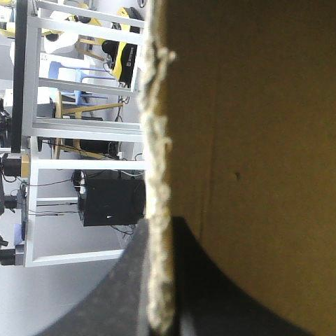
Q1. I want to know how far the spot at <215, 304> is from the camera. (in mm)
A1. It's roughly 69 mm from the lens.

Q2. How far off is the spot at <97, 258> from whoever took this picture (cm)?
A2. Depth: 248.1 cm.

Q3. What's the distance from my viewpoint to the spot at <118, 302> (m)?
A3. I'd estimate 0.071 m.

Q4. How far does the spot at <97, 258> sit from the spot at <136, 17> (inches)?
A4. I get 91.1 in.

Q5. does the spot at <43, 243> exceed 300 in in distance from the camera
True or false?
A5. false

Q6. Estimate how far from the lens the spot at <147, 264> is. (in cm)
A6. That's 8.6 cm.

